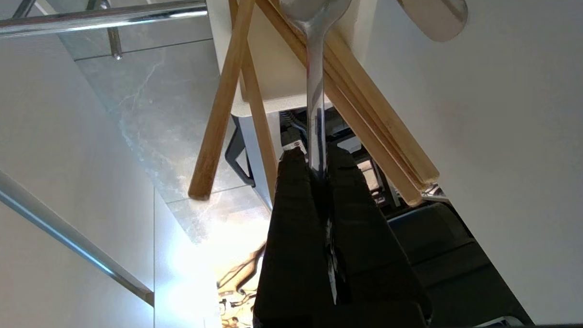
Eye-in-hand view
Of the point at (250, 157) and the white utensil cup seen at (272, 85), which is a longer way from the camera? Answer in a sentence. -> Of the point at (250, 157) and the white utensil cup seen at (272, 85), the more remote from the camera is the point at (250, 157).
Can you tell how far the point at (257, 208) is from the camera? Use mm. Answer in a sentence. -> The point at (257, 208) has a depth from the camera of 1314 millimetres.
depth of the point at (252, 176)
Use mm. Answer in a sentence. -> Relative to the camera, the point at (252, 176) sits at a depth of 810 millimetres.
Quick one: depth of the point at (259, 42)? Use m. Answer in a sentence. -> From the viewpoint of this photo, the point at (259, 42) is 0.175 metres away.
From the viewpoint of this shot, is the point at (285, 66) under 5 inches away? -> No
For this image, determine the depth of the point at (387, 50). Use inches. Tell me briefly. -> The depth of the point at (387, 50) is 8.0 inches.
